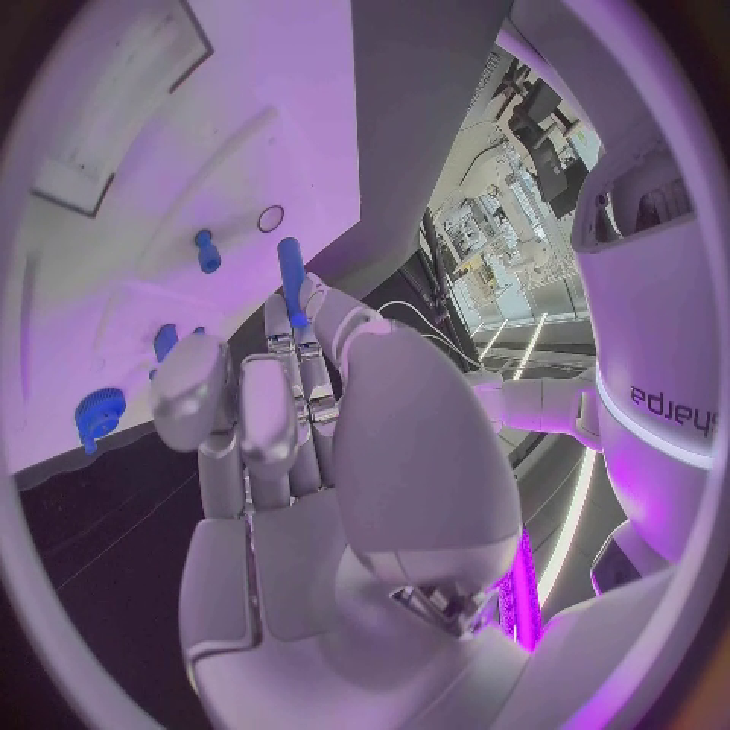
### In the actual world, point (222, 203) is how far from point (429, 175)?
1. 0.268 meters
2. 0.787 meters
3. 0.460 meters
1

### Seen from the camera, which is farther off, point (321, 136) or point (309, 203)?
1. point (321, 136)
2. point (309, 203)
2

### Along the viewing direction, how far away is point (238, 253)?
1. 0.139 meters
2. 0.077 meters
1

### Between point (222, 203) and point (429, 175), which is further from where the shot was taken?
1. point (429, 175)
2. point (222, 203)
1

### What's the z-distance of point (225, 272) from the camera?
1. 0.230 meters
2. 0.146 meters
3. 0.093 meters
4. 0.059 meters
2

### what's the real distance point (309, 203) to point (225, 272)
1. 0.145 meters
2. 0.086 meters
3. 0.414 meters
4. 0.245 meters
2

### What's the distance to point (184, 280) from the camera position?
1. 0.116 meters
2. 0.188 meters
1

